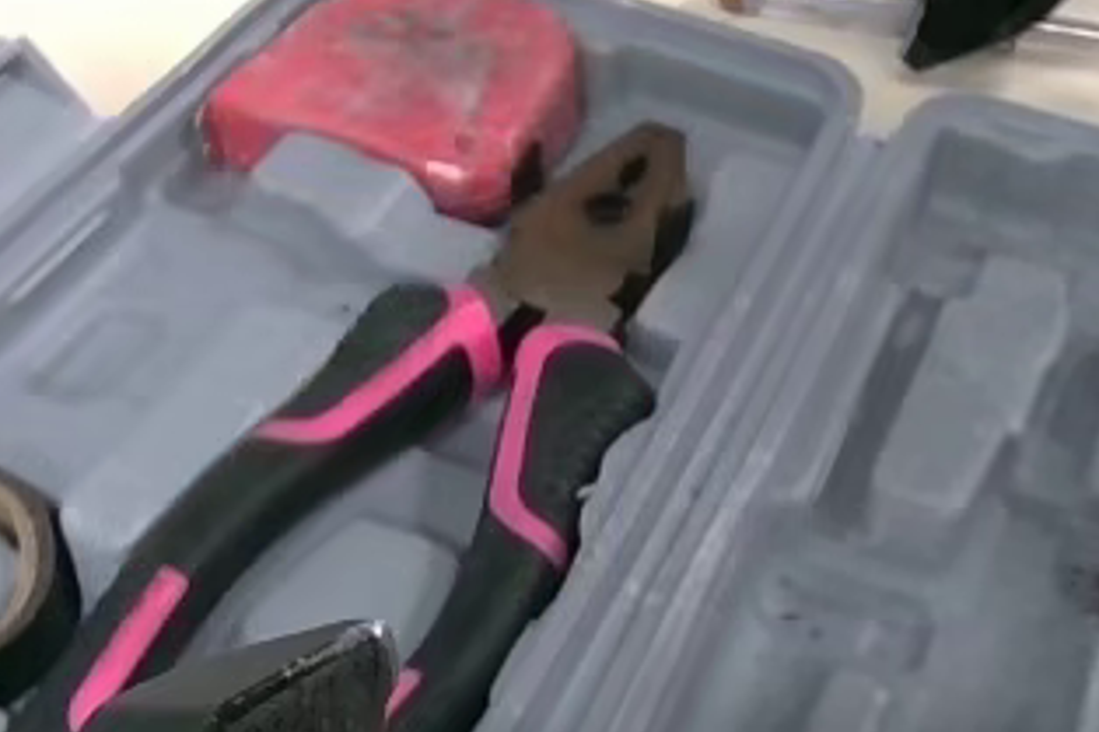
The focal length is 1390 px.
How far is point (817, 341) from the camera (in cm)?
22.9
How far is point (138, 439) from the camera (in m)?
0.210
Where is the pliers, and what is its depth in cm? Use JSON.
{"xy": [537, 320], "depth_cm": 23.1}
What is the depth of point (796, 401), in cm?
22.0
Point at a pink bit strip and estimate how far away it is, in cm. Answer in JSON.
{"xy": [124, 653], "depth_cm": 18.4}
